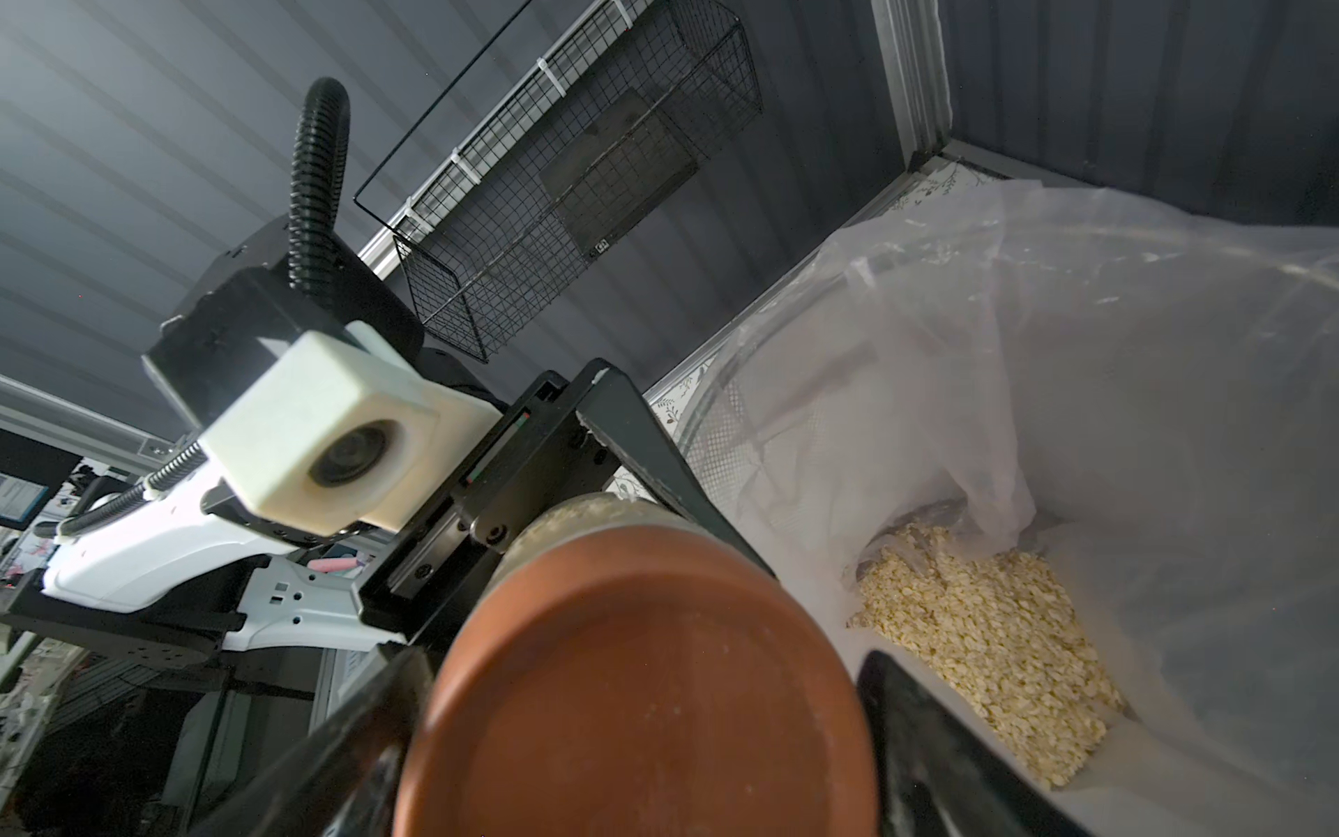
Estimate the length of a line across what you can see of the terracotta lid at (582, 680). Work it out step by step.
Physical size ≈ 6.3 cm
Edge pixels: (436, 681), (849, 679)
Size in the image = sqrt((849 - 436)^2 + (681 - 679)^2) = 413 px
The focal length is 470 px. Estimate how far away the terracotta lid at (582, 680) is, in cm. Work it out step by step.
Depth = focal length * physical size / size in the image = 470 * 6.3 / 413 = 7.2 cm
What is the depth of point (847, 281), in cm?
22.9
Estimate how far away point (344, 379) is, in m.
0.095
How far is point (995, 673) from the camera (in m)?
0.340
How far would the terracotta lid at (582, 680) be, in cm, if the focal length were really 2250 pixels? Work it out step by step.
Depth = focal length * physical size / size in the image = 2250 * 6.3 / 413 = 34.3 cm
